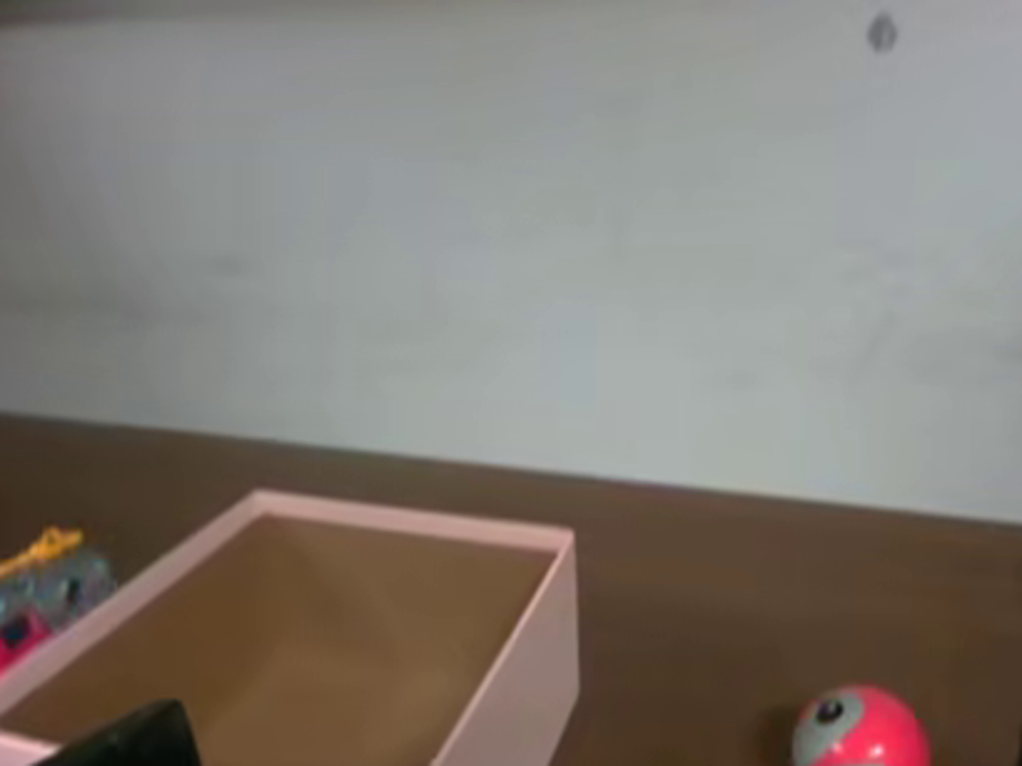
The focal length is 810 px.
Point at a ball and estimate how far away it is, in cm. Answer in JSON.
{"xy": [858, 752], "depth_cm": 34.2}
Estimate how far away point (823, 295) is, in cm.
59.3
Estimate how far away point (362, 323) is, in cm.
70.8
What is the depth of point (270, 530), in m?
0.450
